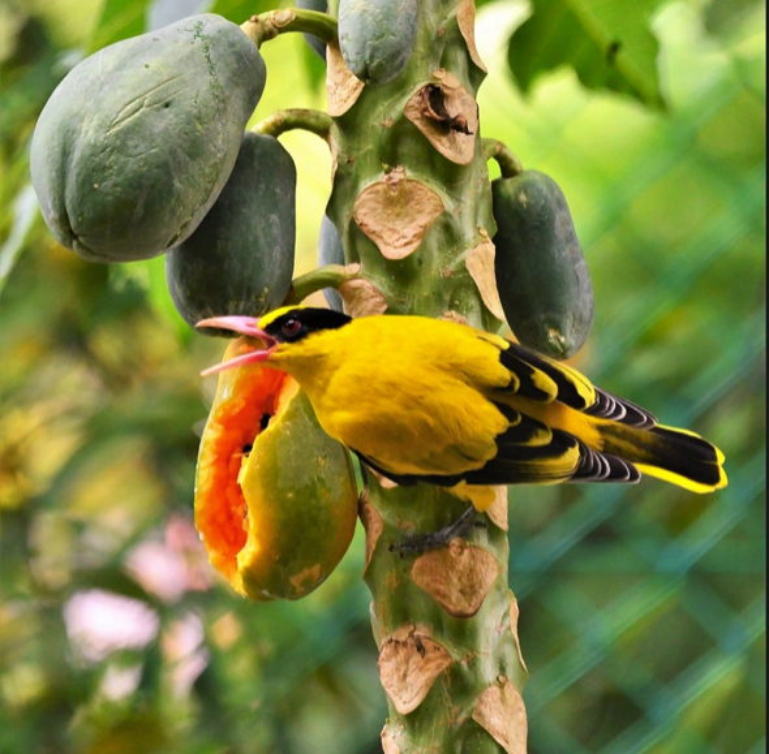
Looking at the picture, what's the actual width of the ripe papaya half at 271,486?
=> 7.3 centimeters
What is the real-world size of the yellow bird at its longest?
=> 27.1 centimeters
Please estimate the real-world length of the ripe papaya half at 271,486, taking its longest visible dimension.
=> 12.2 centimeters
